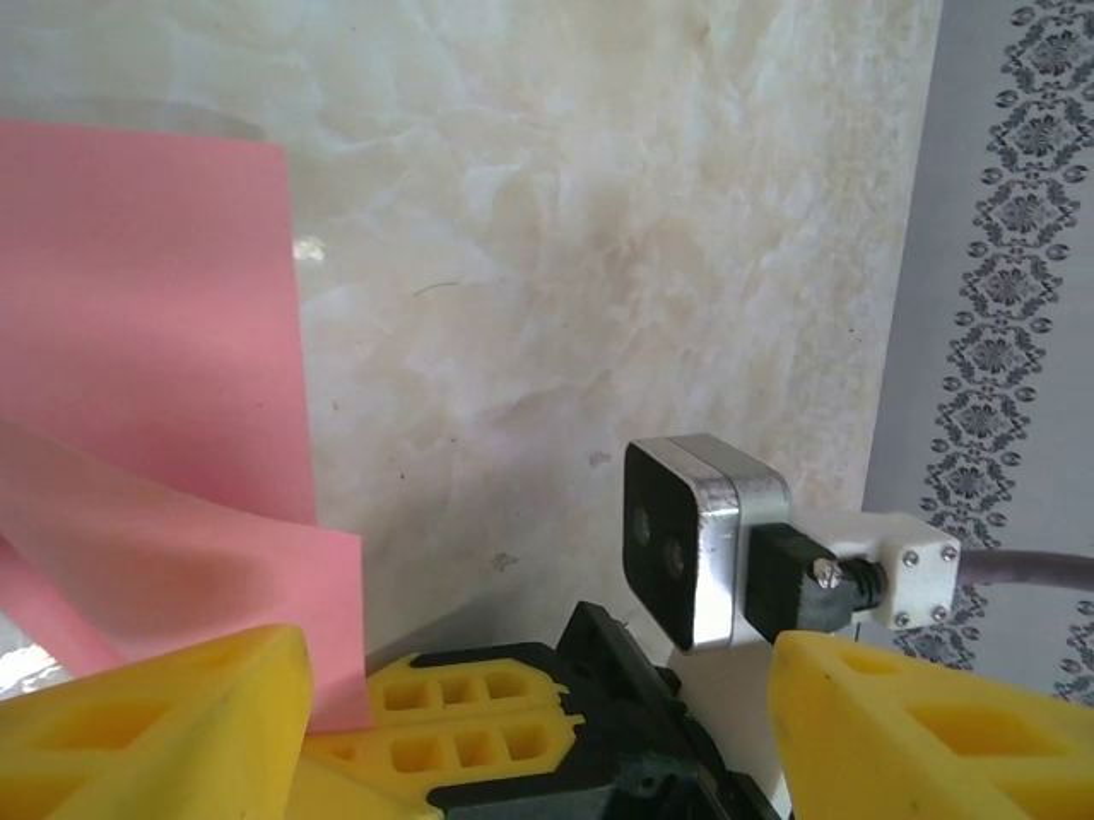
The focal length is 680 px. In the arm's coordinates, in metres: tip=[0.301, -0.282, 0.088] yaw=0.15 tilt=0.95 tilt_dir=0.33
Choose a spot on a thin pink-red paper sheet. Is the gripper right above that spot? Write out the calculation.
Thin pink-red paper sheet: at (108, 550)
Going straight down, the gripper lands at: (251, 519)
Gap right in the image ≈ -0.027 m
Gap up in the image ≈ 0.005 m (measured in the arm's xy plane; from this camera angle, the point appears below the landing spot)
Image right, in the arm's axes = (cos(yaw), sin(yaw)) = (cos(0.15), sin(0.15)) = (0.989, 0.149)
Image up, in the arm's axes = (-sin(yaw), cos(yaw)) = (-0.149, 0.989)
Move = gap right × image right + gap up × image up = -0.027 × (0.989, 0.149) + 0.005 × (-0.149, 0.989) = (-0.027, 0.001) m
Target = tip + move = (0.301, -0.282) + (-0.027, 0.001) = (0.274, -0.281) m
Length of the move = √((-0.027)² + 0.001²) = 0.027 m
Lined up (within 0.02 m)? 0.027 ≥ 0.02, so no
